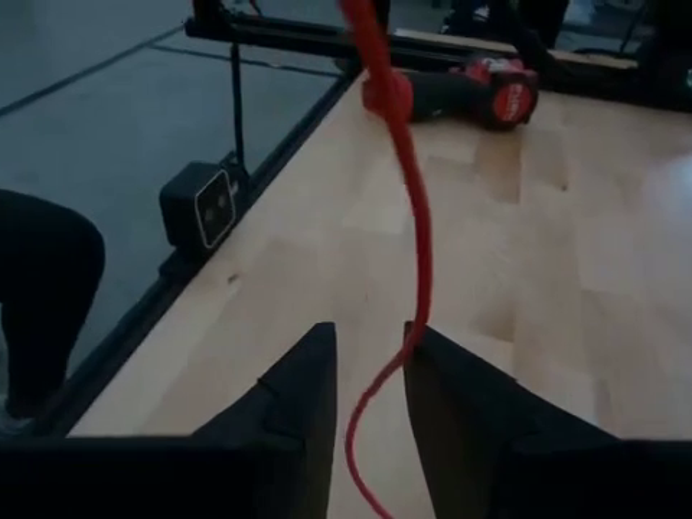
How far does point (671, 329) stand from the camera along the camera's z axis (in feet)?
0.98

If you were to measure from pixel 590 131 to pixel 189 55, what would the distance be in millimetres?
2756

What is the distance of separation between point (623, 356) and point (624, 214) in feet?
0.54

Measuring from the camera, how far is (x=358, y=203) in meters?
0.38

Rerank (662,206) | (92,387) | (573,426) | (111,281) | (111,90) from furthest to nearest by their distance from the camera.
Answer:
(111,90) > (111,281) > (662,206) > (92,387) > (573,426)

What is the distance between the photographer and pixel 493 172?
0.43 metres

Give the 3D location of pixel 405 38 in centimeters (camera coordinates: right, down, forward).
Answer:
(8.4, -31.5, 66.9)

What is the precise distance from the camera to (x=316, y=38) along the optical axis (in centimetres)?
64.6

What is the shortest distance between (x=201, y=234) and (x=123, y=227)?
138.6cm

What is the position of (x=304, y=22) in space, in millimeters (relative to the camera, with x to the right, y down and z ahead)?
(-61, -346, 680)

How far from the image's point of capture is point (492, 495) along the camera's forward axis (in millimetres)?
62

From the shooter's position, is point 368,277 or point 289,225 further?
point 289,225

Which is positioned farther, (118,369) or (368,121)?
(368,121)

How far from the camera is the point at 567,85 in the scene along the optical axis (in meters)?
0.59

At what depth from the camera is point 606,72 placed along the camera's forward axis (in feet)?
1.96

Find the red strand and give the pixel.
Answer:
(424,248)

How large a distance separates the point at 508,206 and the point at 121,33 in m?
3.37

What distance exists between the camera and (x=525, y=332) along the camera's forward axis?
0.29 m
